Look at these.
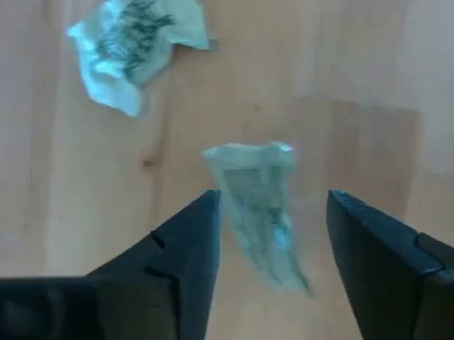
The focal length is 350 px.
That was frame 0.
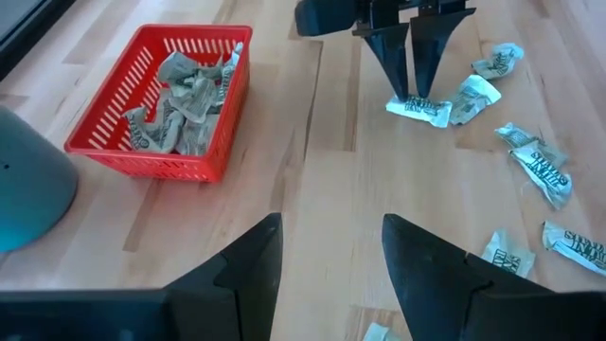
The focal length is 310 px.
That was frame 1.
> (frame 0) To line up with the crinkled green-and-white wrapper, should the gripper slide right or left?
left
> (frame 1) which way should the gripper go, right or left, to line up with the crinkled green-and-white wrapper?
right
